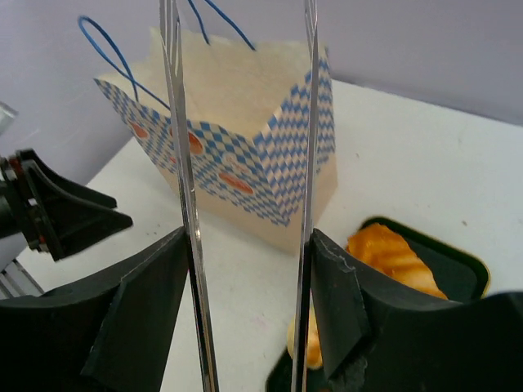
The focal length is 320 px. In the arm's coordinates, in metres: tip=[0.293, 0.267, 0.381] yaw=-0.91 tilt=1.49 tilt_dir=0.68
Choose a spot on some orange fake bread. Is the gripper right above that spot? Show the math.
Orange fake bread: pixel (315, 361)
Going straight down, the gripper lands at: (322, 357)
Gap right in the picture ≈ -0.004 m
Gap up in the picture ≈ -0.013 m
Picture right, in the arm's axes = (cos(yaw), sin(yaw)) = (cos(-0.91), sin(-0.91)) = (0.614, -0.790)
Picture up, in the arm's axes = (-sin(yaw), cos(yaw)) = (0.790, 0.614)
Move = gap right × picture right + gap up × picture up = -0.004 × (0.614, -0.790) + (-0.013) × (0.790, 0.614) = (-0.013, -0.005) m
New position = tip + move = (0.293, 0.267) + (-0.013, -0.005) = (0.280, 0.262) m
Length of the move = √((-0.013)² + (-0.005)²) = 0.014 m
Lined up (within 0.02 m)? 0.014 < 0.02, so yes
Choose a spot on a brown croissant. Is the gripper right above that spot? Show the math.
Brown croissant: pixel (374, 245)
Going straight down, the gripper lands at: (322, 357)
Gap right in the picture ≈ 0.088 m
Gap up in the picture ≈ 0.121 m
Picture right, in the arm's axes = (cos(yaw), sin(yaw)) = (cos(-0.91), sin(-0.91)) = (0.614, -0.790)
Picture up, in the arm's axes = (-sin(yaw), cos(yaw)) = (0.790, 0.614)
Move = gap right × picture right + gap up × picture up = 0.088 × (0.614, -0.790) + 0.121 × (0.790, 0.614) = (0.150, 0.005) m
New position = tip + move = (0.293, 0.267) + (0.150, 0.005) = (0.443, 0.272) m
Length of the move = √(0.150² + 0.005²) = 0.150 m
Lined up (within 0.02 m)? 0.150 ≥ 0.02, so no
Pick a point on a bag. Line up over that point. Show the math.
Bag: pixel (246, 94)
Going straight down, the gripper lands at: (322, 357)
Gap right in the picture ≈ -0.046 m
Gap up in the picture ≈ 0.271 m
Picture right, in the arm's axes = (cos(yaw), sin(yaw)) = (cos(-0.91), sin(-0.91)) = (0.614, -0.790)
Picture up, in the arm's axes = (-sin(yaw), cos(yaw)) = (0.790, 0.614)
Move = gap right × picture right + gap up × picture up = -0.046 × (0.614, -0.790) + 0.271 × (0.790, 0.614) = (0.186, 0.203) m
New position = tip + move = (0.293, 0.267) + (0.186, 0.203) = (0.479, 0.470) m
Length of the move = √(0.186² + 0.203²) = 0.275 m
Lined up to begin with (within 0.02 m)? 0.275 ≥ 0.02, so no
